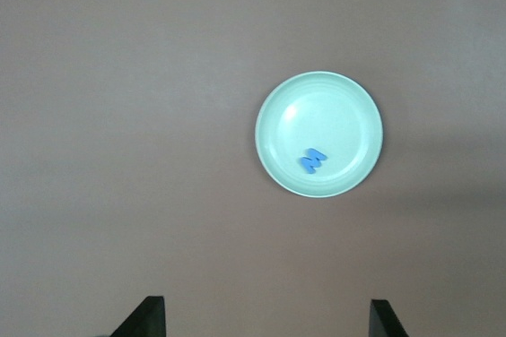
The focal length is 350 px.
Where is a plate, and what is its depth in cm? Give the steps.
Position in the image: (319, 124)
Edges: (255, 134), (382, 134)
Apparent size = 382 - 255 = 127 px
Physical size ≈ 20.2 cm
Depth = focal length * physical size / apparent size = 350 * 20.2 / 127 = 55.7 cm
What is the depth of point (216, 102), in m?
0.58
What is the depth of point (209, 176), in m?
0.61
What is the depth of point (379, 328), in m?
0.13
